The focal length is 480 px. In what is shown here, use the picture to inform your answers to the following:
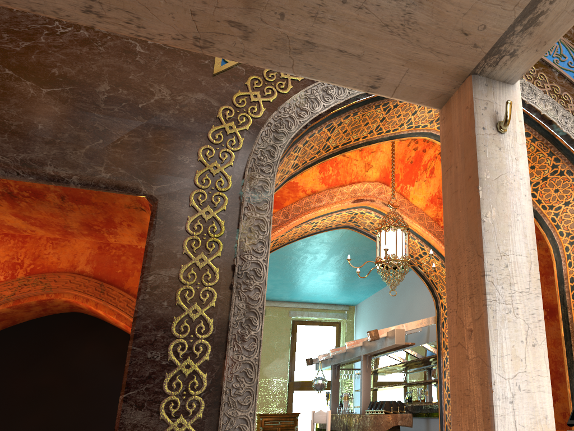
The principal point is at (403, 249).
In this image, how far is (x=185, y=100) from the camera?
11.4ft

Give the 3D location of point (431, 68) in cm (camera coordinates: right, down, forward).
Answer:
(9, -64, 168)

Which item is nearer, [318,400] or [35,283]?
[35,283]

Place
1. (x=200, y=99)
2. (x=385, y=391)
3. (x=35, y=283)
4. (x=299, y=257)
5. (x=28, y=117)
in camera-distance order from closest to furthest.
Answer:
(x=28, y=117) → (x=200, y=99) → (x=35, y=283) → (x=299, y=257) → (x=385, y=391)

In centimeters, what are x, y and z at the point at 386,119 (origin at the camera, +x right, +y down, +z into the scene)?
(-18, -132, 486)

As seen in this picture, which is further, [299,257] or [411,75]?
[299,257]

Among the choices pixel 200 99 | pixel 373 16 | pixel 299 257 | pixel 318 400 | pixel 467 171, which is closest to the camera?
pixel 373 16

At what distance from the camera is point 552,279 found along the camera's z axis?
8538 millimetres

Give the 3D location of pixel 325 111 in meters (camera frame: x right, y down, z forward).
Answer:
(-0.65, -1.14, 3.92)

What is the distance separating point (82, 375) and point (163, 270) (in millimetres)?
4149

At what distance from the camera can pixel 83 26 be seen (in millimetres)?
3352

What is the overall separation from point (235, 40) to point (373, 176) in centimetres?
592

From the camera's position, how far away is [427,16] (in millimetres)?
1463

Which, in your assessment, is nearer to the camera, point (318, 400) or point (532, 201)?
point (532, 201)

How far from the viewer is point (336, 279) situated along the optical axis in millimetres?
11990

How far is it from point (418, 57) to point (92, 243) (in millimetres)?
5711

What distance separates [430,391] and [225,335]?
7.18 metres

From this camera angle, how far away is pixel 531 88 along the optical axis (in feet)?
15.9

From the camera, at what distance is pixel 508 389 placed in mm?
1389

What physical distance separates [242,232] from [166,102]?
112cm

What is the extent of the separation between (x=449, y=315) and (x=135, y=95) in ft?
9.76

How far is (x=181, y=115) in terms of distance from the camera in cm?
344

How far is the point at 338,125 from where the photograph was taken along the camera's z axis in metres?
4.35
